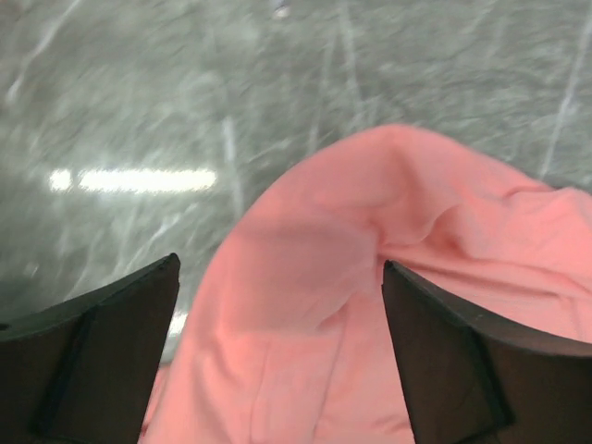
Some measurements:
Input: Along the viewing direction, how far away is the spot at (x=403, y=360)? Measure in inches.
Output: 5 in
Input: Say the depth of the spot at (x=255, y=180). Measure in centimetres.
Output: 27 cm
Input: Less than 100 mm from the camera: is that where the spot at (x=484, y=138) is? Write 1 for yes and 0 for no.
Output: 0
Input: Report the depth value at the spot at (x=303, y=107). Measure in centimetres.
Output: 26 cm
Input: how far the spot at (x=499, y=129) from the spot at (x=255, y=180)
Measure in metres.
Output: 0.20 m
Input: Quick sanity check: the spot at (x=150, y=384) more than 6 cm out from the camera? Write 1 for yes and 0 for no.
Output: 1
